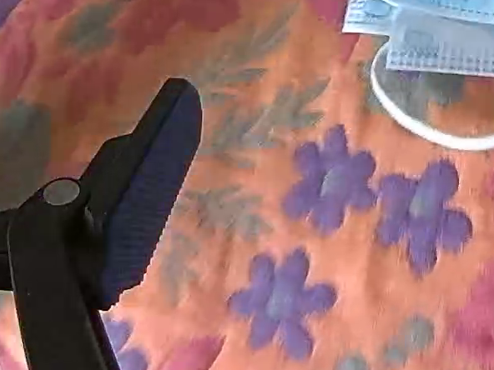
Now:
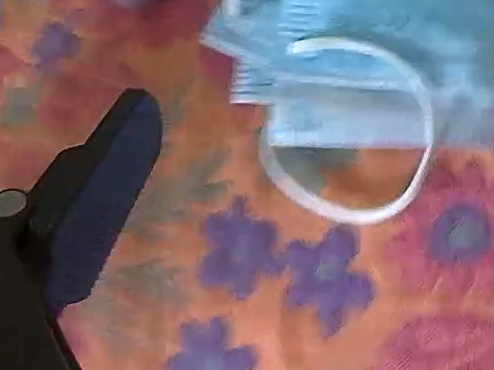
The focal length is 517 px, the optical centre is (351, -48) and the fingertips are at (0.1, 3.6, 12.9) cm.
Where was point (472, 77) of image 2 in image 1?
out of view
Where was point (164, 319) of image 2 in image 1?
[234, 252]
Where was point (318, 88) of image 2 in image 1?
[437, 19]
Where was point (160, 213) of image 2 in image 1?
[245, 140]
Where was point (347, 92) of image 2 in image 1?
[465, 26]
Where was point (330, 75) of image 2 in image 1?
[449, 8]
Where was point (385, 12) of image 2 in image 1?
out of view
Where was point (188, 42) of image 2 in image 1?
out of view
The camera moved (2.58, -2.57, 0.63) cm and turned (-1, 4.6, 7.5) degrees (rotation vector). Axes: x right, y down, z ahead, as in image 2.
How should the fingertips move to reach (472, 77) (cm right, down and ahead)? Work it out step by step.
In image 1: out of view, so can't triangulate
Depth ≈ 14.2 cm
Right of the camera ≈ 3.5 cm
Down from the camera ≈ 3.6 cm
Offset = (right, down, depth) − fingertips = (3.5, 3.6, 14.2) − (0.1, 3.6, 12.9) = (3.4, 0.0, 1.3) cm
Would the fingertips close on that exact spot? maybe
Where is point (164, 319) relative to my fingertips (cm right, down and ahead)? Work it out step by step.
In image 1: (234, 252)
Lens distortion: too large to triangulate
Depth ≈ 12.5 cm
Right of the camera ≈ -5.9 cm
Down from the camera ≈ 11.6 cm
Offset = (right, down, depth) − fingertips = (-5.9, 11.6, 12.5) − (0.1, 3.6, 12.9) = (-6.0, 8.0, -0.4) cm
Would the fingertips close on that exact spot? no
